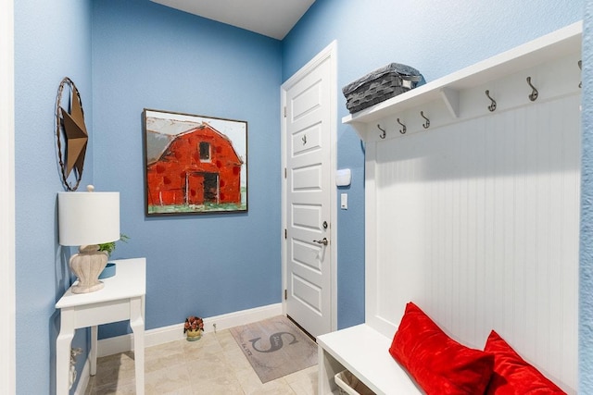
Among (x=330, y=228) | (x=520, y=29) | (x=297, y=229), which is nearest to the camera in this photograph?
(x=520, y=29)

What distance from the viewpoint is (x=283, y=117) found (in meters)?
2.78

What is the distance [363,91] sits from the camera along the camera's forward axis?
148 cm

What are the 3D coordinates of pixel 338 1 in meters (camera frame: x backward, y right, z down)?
(-2.00, 0.30, -1.38)

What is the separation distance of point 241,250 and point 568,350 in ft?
7.37

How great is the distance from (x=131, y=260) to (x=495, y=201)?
2266mm

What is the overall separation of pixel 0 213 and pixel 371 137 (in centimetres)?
159

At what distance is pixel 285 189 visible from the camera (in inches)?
110

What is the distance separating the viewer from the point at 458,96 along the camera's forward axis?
120 centimetres

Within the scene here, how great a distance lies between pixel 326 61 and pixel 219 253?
1849mm

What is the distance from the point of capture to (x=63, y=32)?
1.42m

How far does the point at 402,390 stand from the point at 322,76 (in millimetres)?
2024

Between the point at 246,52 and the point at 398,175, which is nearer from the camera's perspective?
the point at 398,175

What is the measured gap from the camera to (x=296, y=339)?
237 centimetres

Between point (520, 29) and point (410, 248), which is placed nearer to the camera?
point (520, 29)

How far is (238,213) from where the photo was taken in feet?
8.71

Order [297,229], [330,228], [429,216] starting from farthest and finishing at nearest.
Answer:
[297,229], [330,228], [429,216]

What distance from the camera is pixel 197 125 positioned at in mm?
2449

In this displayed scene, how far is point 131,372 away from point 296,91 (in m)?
2.52

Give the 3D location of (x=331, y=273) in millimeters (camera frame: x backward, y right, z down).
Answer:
(-2109, 258, 563)

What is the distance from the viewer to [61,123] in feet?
4.65

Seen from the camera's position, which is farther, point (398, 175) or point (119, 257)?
point (119, 257)

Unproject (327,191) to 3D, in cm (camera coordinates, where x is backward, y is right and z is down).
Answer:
(-215, 24, -5)
